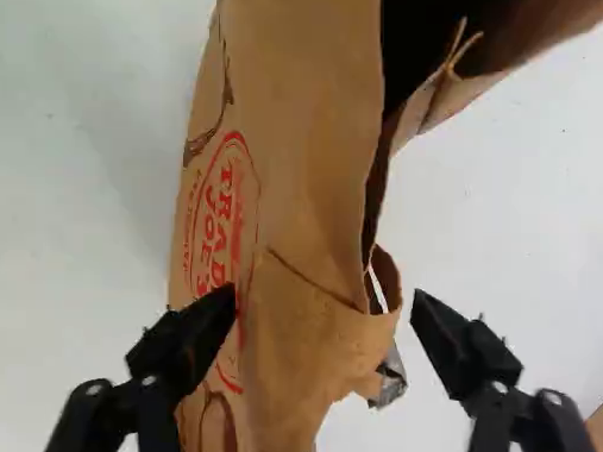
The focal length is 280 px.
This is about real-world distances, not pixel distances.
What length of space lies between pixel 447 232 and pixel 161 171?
41.3 cm

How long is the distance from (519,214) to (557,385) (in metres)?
0.56

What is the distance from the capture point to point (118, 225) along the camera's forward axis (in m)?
0.38

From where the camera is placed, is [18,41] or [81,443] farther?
[18,41]

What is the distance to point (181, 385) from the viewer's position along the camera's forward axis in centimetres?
12.2

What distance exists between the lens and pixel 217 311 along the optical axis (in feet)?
0.52

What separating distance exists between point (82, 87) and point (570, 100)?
60.5cm

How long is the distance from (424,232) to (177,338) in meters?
0.39

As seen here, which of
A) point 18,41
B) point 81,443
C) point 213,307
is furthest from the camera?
point 18,41

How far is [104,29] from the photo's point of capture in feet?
0.99

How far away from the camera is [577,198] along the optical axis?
43.4 centimetres

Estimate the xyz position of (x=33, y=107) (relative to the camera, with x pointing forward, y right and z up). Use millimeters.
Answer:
(323, -285, 126)

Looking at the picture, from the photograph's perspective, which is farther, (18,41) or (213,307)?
(18,41)

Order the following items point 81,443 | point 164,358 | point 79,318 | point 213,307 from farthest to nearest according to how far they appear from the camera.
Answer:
point 79,318
point 213,307
point 164,358
point 81,443

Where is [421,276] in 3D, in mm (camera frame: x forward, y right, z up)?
(459, 201, -85)

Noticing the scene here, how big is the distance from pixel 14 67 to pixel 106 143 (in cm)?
10.5

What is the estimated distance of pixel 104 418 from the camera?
104 mm

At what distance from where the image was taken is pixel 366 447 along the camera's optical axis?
2.080 feet

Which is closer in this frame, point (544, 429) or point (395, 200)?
point (544, 429)

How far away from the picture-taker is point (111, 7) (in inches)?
11.66

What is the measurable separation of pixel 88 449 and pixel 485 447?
0.433ft

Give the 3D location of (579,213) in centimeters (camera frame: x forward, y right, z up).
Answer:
(44.6, 47.3, 2.2)

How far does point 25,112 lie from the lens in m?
0.32
